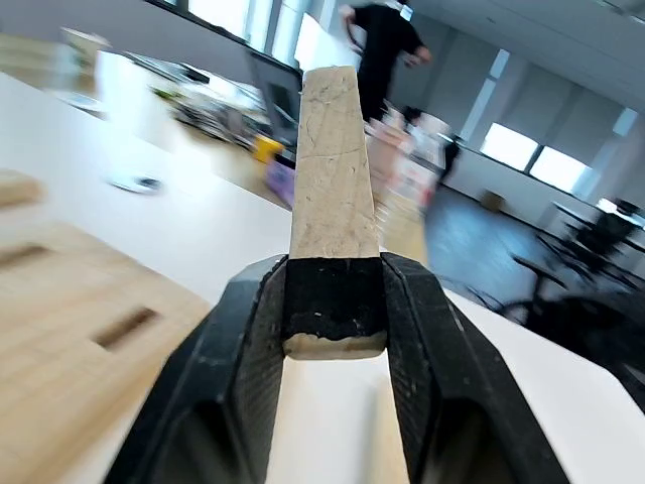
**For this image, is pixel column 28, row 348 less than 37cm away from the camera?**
Yes

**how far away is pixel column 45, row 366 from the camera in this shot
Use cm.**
15.7cm

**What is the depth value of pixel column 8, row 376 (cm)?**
14.6cm

